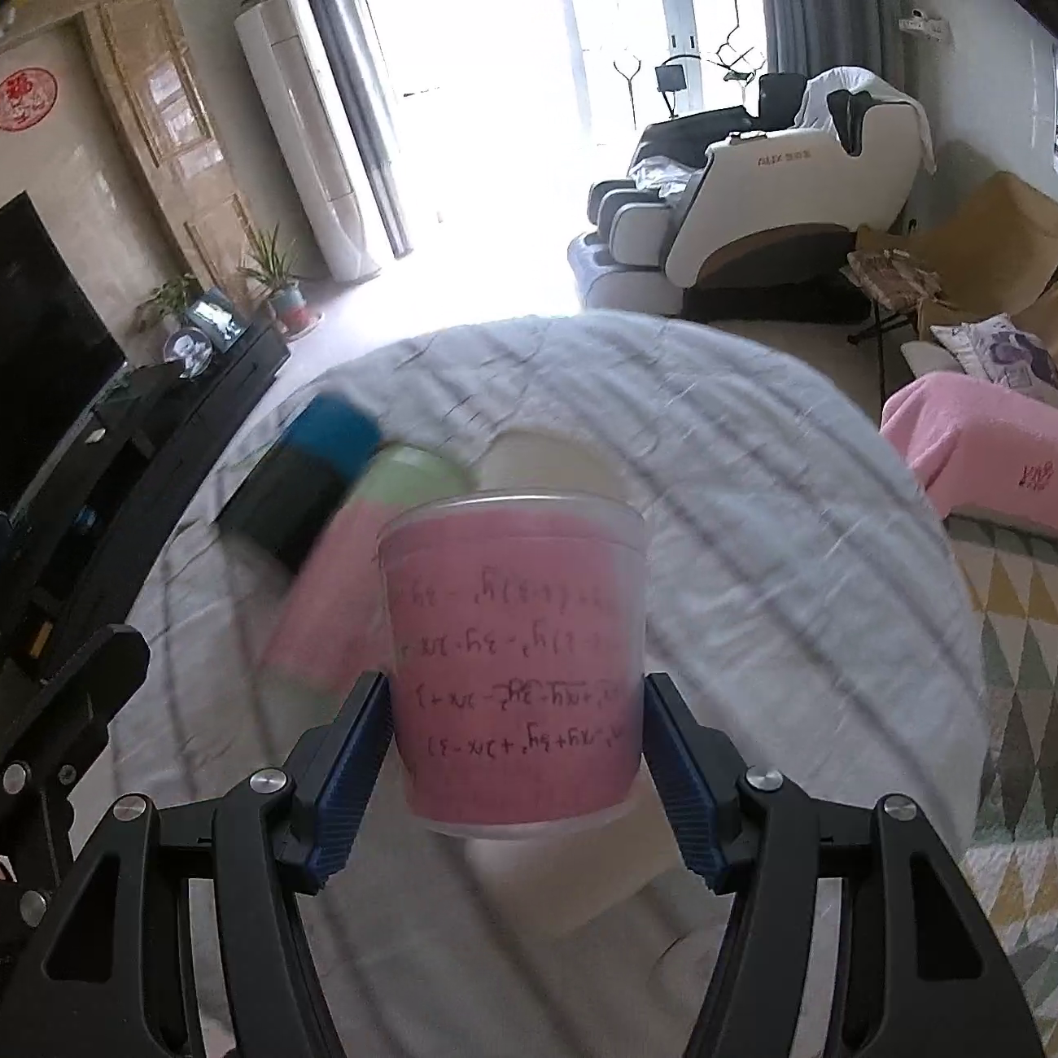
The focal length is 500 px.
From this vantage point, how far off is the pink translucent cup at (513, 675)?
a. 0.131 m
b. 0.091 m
b. 0.091 m
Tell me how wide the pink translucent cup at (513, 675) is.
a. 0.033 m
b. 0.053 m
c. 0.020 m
b. 0.053 m
